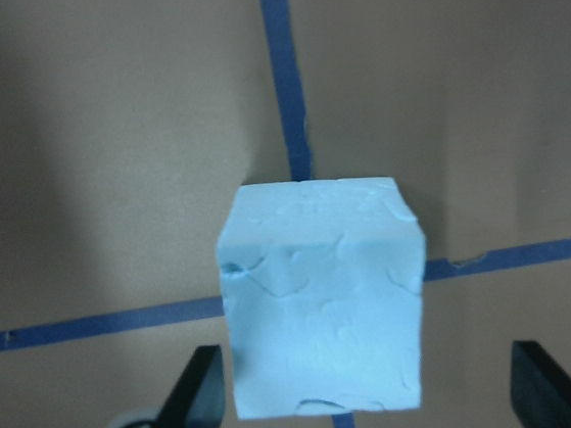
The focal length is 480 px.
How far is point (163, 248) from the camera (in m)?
0.197
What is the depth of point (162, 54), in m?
0.173
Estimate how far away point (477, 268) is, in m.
0.204
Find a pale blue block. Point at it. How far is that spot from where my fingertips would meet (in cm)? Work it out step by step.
Where the fingertips would meet: pixel (363, 353), depth ≈ 16.0 cm
Pale blue block: pixel (321, 258), depth ≈ 13.5 cm
Forward = object depth - fingertip depth = 13.5 - 16.0 = -2.5 cm
Right of the fingertips ≈ -1.4 cm
Down from the fingertips ≈ -3.6 cm
Distance = √(forward² + right² + down²) = √((-2.5)² + (-1.4)² + (-3.6)²) = 4.6 cm
